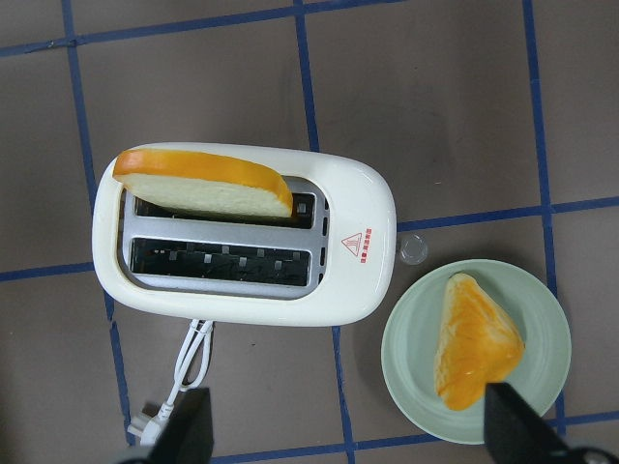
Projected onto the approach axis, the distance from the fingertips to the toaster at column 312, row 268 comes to 16.7 cm.
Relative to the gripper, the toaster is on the left.
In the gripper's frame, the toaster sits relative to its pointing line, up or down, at 1.3 cm up.
